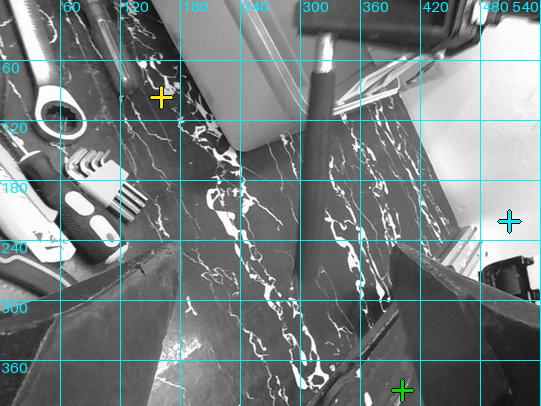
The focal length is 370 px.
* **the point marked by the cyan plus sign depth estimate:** 71 centimeters.
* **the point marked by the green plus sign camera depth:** 43 centimeters.
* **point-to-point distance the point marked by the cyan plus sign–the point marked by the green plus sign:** 47 centimeters.
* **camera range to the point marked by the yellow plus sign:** 33 centimeters.
